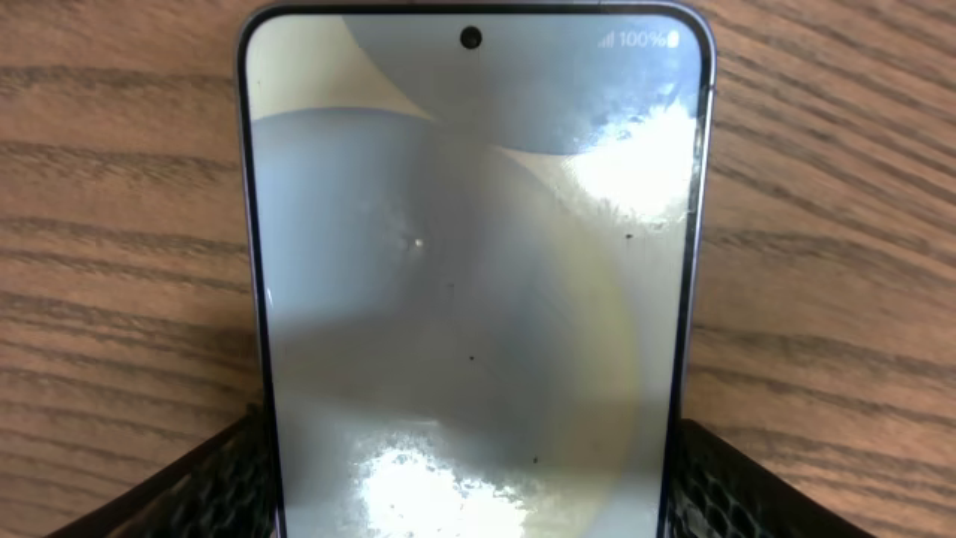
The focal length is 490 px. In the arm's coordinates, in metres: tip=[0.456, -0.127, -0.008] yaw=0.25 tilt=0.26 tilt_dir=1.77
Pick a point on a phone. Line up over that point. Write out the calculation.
Phone: at (475, 135)
Going straight down, the gripper lands at: (474, 441)
Offset right in the picture ≈ -0.001 m
Offset up in the picture ≈ 0.057 m
Picture right, in the arm's axes = (cos(yaw), sin(yaw)) = (cos(0.25), sin(0.25)) = (0.969, 0.247)
Picture up, in the arm's axes = (-sin(yaw), cos(yaw)) = (-0.247, 0.969)
Move = offset right × picture right + offset up × picture up = -0.001 × (0.969, 0.247) + 0.057 × (-0.247, 0.969) = (-0.015, 0.055) m
Target = tip + move = (0.456, -0.127) + (-0.015, 0.055) = (0.441, -0.072) m
Length of the move = √((-0.015)² + 0.055²) = 0.057 m
Lined up before moving (within 0.02 m)? 0.057 ≥ 0.02, so no
